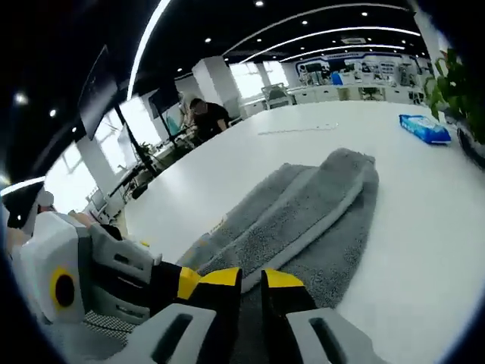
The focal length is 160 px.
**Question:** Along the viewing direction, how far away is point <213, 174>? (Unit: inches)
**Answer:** around 17.0 inches

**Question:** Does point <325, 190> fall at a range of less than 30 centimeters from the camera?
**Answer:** yes

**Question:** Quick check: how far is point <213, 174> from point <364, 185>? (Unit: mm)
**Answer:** around 364 millimeters

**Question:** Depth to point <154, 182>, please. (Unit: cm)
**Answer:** around 68.8 centimeters

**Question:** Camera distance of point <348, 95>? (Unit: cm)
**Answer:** around 220.2 centimeters

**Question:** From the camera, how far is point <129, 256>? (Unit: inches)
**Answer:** around 3.4 inches

